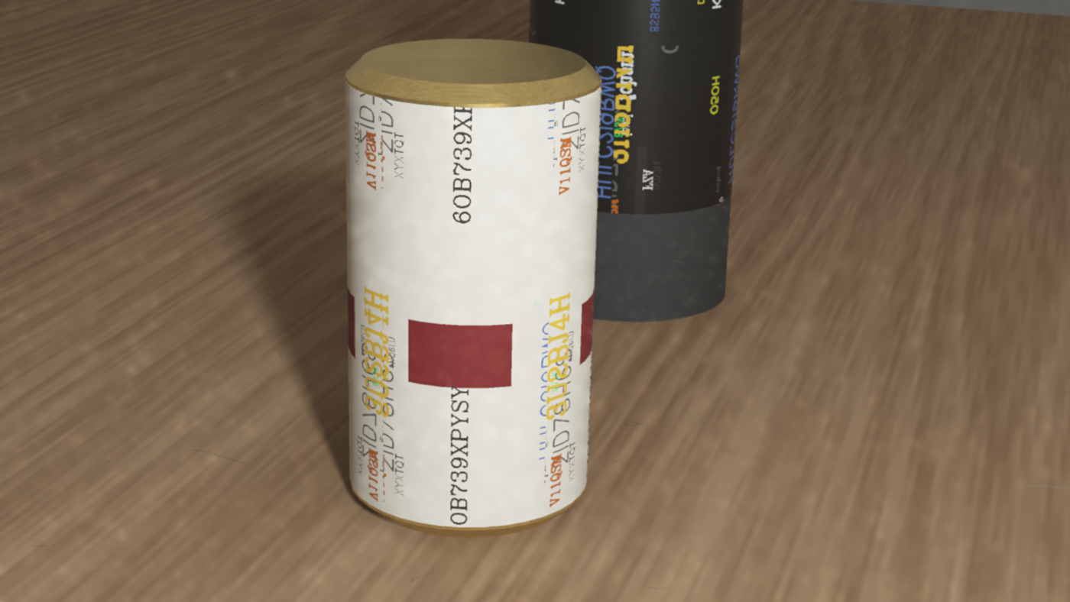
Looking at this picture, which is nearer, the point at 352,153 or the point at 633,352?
the point at 352,153

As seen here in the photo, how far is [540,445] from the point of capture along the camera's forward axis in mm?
462

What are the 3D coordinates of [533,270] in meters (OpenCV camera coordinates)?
(0.000, -0.008, 0.444)

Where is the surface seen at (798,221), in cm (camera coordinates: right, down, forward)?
(11.3, -3.4, 75.6)

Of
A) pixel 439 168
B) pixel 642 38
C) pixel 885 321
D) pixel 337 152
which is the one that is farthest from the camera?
pixel 337 152

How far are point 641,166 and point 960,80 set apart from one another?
487 mm

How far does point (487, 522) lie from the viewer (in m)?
0.463

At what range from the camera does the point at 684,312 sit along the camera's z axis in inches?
25.03

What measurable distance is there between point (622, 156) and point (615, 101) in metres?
0.019

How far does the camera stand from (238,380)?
22.40 inches

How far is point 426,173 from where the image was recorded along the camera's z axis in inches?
17.05

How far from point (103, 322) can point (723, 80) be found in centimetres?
23.2

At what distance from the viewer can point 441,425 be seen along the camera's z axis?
1.489ft

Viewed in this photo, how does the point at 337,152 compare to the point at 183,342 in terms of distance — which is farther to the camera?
the point at 337,152

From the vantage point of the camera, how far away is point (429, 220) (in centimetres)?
43.7

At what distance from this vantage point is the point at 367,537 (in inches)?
18.38

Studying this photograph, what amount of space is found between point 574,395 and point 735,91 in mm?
200
